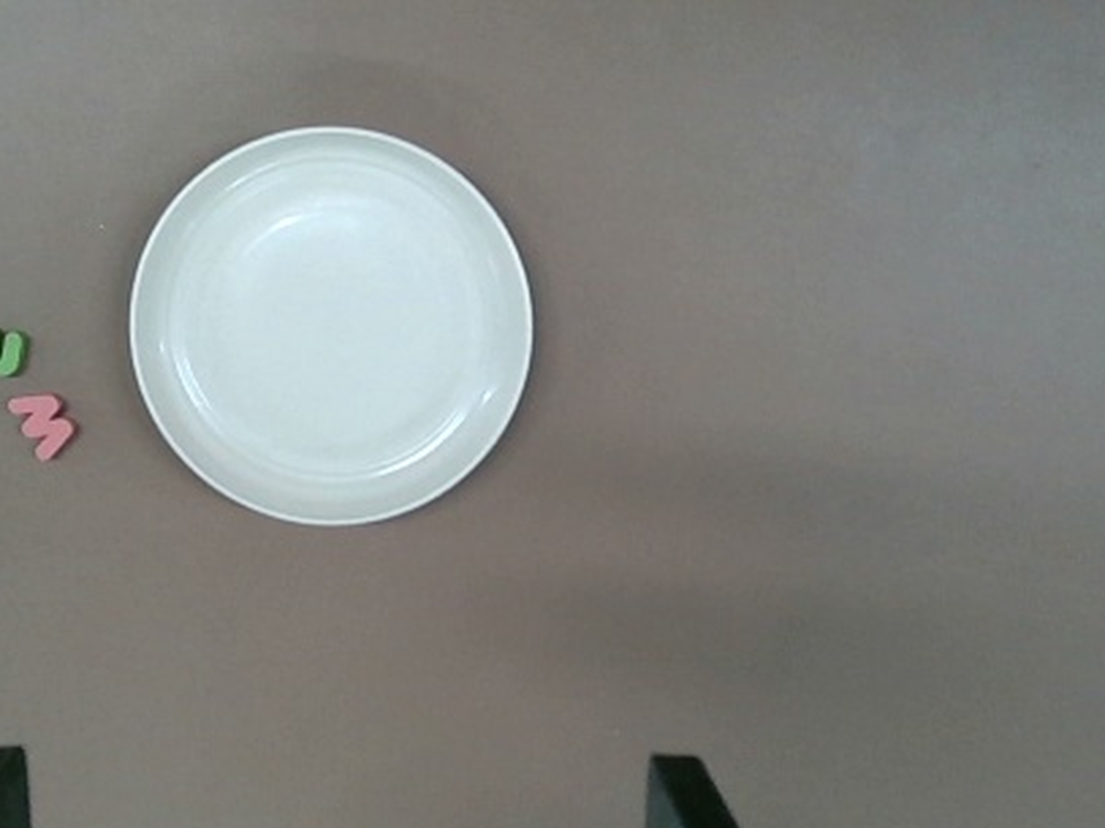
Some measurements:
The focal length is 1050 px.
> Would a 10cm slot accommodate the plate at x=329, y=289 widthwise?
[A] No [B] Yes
A
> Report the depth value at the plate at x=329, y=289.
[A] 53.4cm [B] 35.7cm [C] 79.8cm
A
